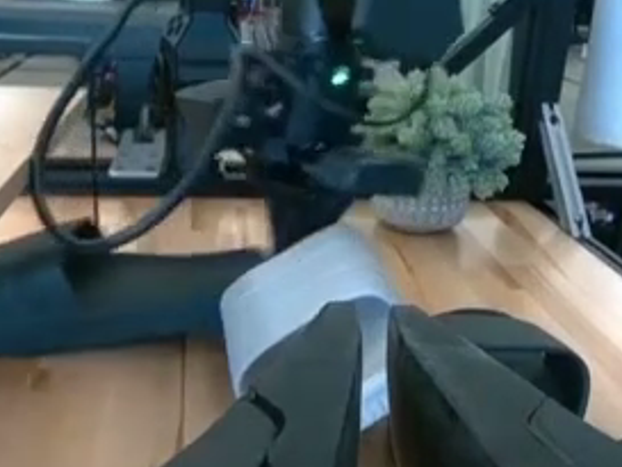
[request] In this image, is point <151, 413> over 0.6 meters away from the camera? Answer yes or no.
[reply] no
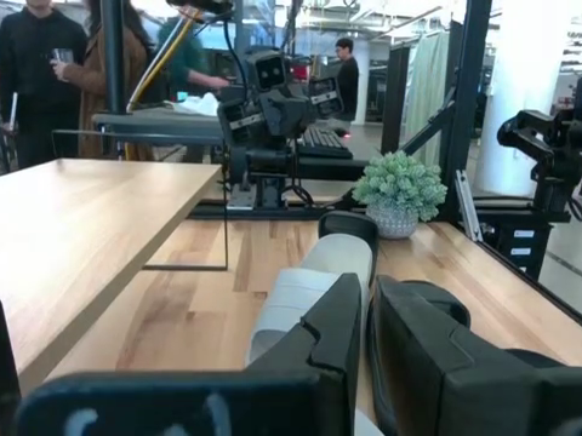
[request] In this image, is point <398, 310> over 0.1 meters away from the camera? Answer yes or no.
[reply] no
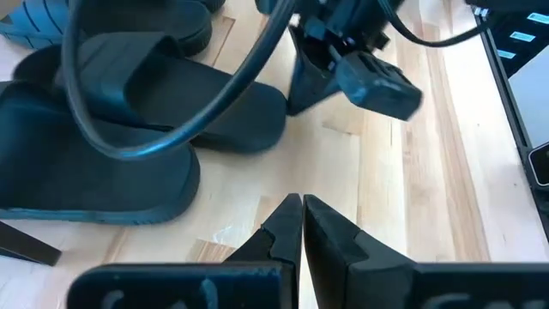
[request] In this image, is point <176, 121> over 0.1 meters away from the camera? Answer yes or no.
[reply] yes
